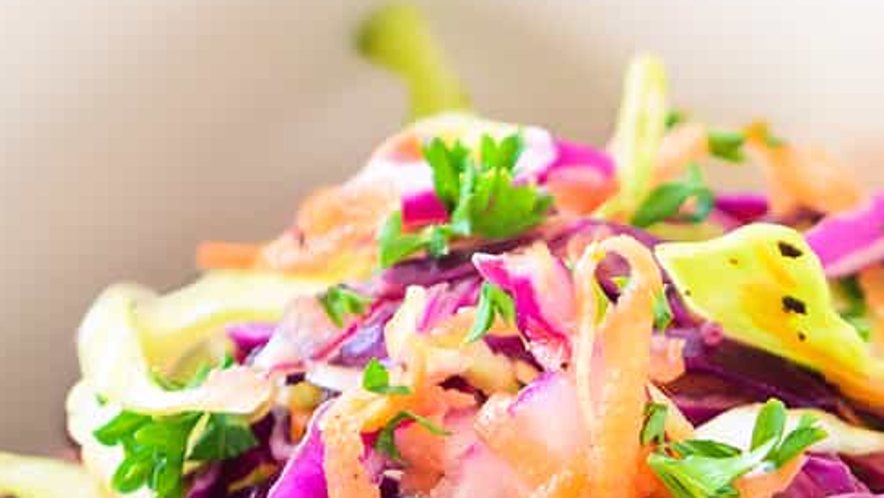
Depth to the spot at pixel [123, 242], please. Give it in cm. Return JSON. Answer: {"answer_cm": 41.8}
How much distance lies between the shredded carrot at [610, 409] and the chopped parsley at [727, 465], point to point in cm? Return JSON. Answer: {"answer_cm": 1.1}
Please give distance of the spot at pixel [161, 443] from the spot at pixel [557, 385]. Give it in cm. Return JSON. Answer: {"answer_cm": 4.1}
